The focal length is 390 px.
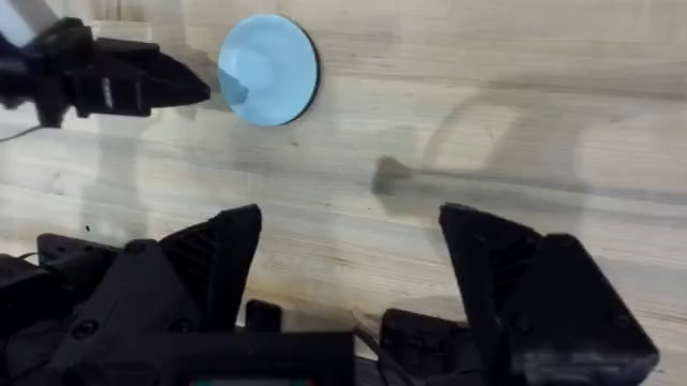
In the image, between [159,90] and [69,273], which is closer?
[159,90]

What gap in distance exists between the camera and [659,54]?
1.067 feet

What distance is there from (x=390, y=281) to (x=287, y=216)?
0.448ft

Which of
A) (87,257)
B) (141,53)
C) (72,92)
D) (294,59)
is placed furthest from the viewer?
(87,257)

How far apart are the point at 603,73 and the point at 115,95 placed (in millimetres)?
411

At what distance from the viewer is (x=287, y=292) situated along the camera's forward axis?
46.7cm

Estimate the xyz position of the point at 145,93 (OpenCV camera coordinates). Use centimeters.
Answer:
(-16.7, -7.8, 32.4)

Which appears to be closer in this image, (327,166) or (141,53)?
(141,53)

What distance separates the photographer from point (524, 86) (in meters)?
0.357

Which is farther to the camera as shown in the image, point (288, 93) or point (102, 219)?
point (102, 219)

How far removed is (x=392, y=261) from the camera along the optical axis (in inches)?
16.67

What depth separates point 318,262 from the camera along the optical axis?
448 mm

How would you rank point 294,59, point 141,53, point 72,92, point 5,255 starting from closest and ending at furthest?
point 72,92 → point 141,53 → point 294,59 → point 5,255

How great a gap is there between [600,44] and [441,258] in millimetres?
241

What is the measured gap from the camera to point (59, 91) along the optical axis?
0.988 ft

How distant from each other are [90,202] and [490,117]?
511 millimetres

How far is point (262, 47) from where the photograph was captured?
0.414 meters

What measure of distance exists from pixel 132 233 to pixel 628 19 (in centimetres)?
58.6

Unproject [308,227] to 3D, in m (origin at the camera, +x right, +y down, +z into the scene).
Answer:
(-0.045, 0.046, 0.444)

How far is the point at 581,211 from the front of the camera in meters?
0.363

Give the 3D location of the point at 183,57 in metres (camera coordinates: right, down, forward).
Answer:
(-0.188, -0.149, 0.448)

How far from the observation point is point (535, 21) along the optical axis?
1.134 feet

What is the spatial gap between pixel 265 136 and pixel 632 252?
37.9cm
